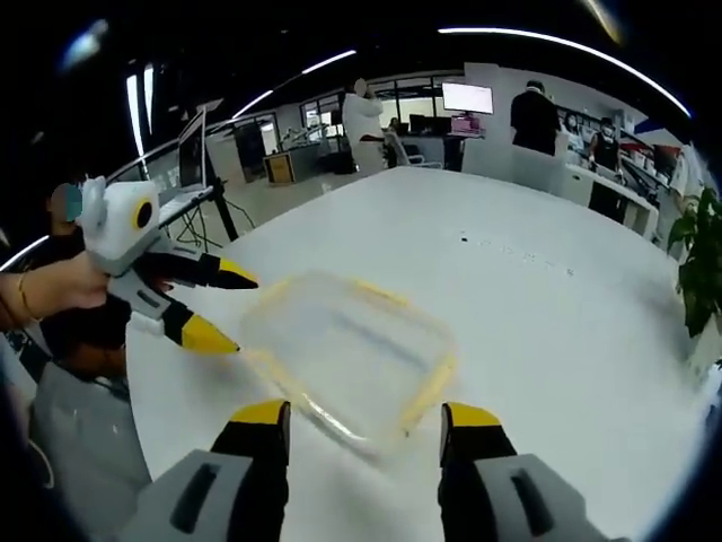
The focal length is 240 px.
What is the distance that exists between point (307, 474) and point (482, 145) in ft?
3.518

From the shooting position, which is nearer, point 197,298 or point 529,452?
point 529,452

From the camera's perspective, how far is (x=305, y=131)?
4.131 meters

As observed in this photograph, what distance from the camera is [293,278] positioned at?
14.23 inches

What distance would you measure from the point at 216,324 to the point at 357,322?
0.208m

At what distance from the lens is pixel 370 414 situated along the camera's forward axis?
0.185 metres

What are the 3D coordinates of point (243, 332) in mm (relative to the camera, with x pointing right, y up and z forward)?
(-156, -59, 278)

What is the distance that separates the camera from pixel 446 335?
243 mm

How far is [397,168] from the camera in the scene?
974 mm

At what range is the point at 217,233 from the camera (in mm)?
2491

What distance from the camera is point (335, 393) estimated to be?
0.673 ft

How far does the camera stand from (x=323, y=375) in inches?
8.74

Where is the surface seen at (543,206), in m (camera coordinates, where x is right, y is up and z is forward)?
(0.558, 0.252, 0.543)

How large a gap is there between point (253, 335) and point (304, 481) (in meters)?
0.187

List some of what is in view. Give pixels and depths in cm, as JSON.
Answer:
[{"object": "container", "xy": [352, 348], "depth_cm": 24.6}]

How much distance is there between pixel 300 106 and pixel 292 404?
643.0 cm

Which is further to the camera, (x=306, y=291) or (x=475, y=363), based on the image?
(x=306, y=291)

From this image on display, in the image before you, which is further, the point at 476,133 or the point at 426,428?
the point at 476,133
